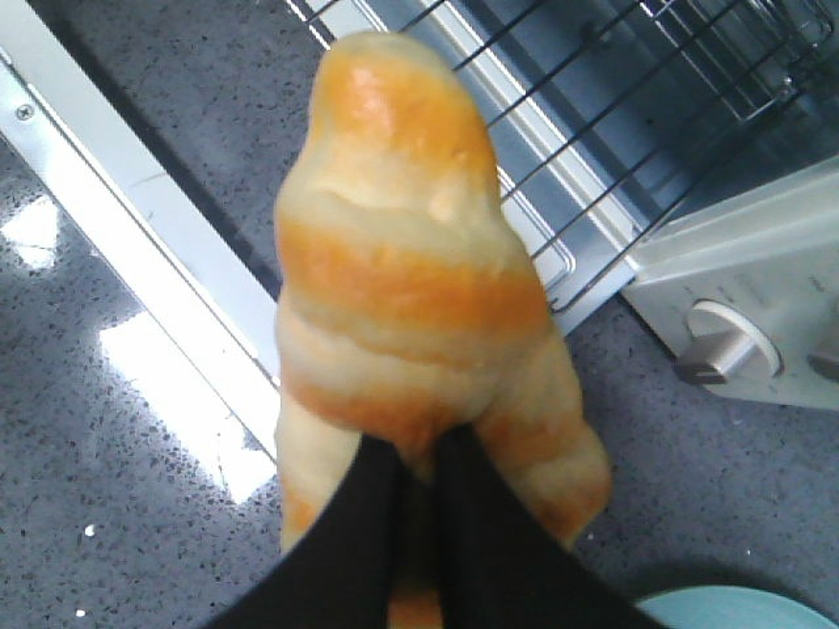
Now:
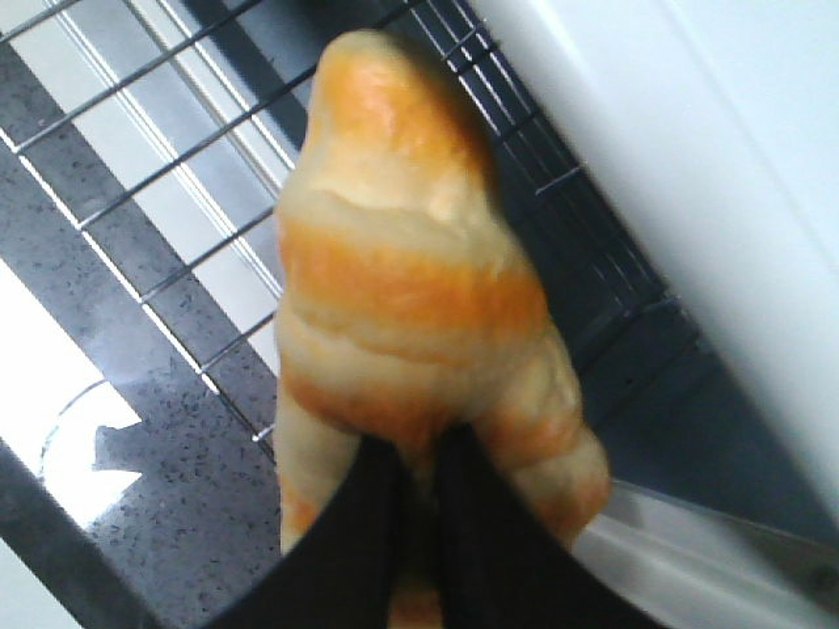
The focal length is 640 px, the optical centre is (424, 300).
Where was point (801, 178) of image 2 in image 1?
out of view
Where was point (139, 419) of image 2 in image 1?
hidden
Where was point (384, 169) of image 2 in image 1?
moved
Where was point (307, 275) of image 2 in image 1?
moved
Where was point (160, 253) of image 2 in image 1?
hidden
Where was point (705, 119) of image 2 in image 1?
out of view
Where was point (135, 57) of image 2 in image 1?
out of view
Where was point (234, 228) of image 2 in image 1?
hidden
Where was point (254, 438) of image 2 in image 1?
hidden
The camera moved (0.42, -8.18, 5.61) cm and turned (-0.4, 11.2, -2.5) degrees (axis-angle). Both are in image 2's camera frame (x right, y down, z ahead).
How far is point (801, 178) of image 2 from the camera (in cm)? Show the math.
Same point in image 1: out of view, so can't triangulate
Depth by eye ≈ 6.8 cm
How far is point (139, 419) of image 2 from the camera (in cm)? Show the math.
Same point in image 1: hidden, so can't triangulate
Depth by eye ≈ 22.6 cm
